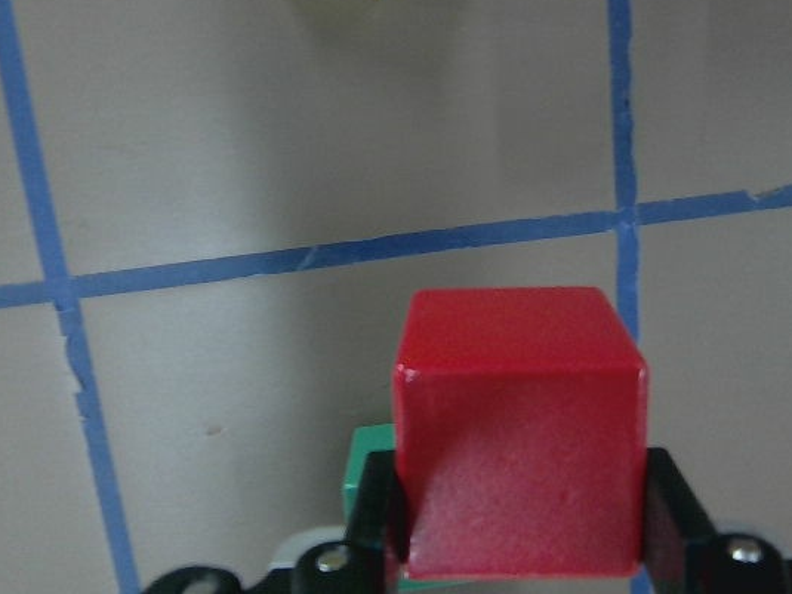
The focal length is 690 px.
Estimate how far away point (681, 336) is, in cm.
31.7
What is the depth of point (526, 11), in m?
0.28
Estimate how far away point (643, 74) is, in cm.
29.3
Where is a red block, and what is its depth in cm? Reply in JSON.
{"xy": [521, 382], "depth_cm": 13.6}
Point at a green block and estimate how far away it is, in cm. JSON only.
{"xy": [370, 439], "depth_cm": 30.2}
